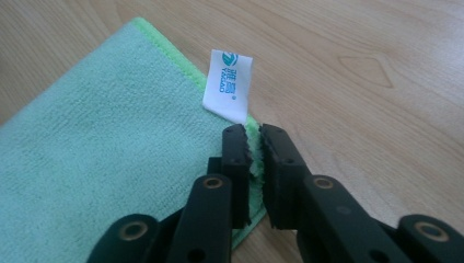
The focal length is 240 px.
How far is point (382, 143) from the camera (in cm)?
11.0
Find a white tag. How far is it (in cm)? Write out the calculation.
Position in the image: (229, 73)
Edge pixels: (207, 83), (249, 90)
Size in the image = √((249 − 207)² + (90 − 83)²) = 43 px
Actual size ≈ 2.1 cm
Distance = focal length × actual size / size in the image = 240 × 2.1 / 43 = 11.7 cm
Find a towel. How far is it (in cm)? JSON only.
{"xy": [108, 145], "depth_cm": 10.8}
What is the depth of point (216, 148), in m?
0.10
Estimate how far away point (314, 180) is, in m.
0.07
